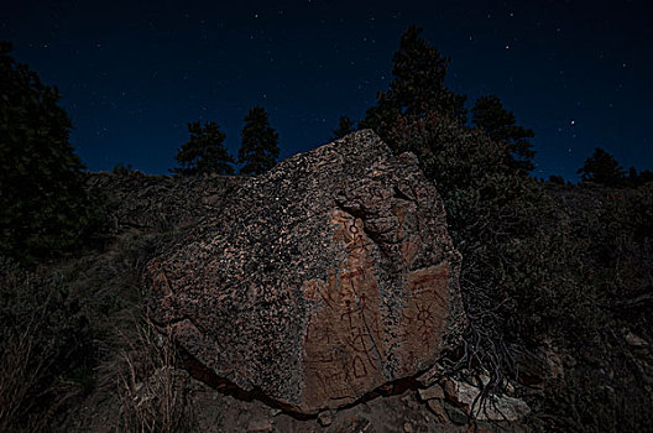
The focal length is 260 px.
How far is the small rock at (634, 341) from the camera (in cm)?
329.5
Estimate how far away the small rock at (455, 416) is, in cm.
249.8
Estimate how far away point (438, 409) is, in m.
2.539
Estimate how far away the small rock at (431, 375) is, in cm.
268.9
